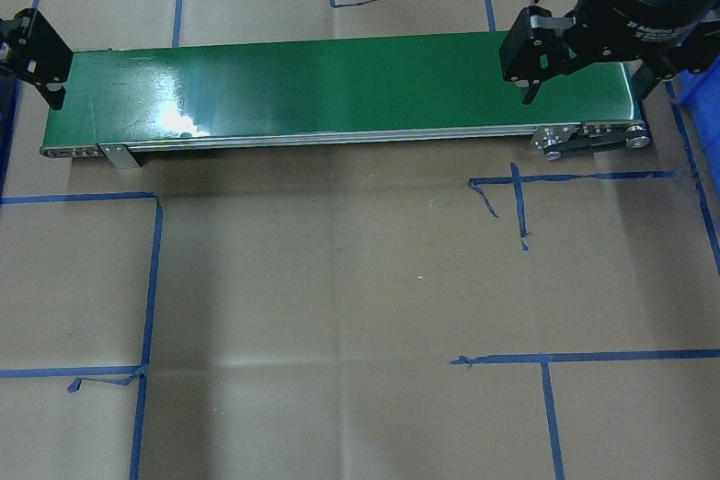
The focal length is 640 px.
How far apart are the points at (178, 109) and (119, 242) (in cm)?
19.7
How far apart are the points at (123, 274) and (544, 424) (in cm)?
55.7
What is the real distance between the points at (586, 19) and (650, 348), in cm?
51.2
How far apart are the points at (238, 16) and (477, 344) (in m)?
0.611
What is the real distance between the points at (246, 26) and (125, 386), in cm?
55.9
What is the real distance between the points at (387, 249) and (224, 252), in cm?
21.6
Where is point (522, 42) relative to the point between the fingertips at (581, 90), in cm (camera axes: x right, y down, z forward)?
-7.4, -2.1, -8.0
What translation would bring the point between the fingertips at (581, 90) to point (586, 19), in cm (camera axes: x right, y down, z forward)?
-4.2, -2.8, -11.2
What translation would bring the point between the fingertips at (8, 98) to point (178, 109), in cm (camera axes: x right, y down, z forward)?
8.4, -3.1, 29.9
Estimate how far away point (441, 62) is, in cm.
87.6
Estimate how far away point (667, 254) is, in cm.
82.7
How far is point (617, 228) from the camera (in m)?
0.839
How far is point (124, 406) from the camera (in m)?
0.780
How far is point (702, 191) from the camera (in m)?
0.856
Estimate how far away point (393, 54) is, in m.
0.888
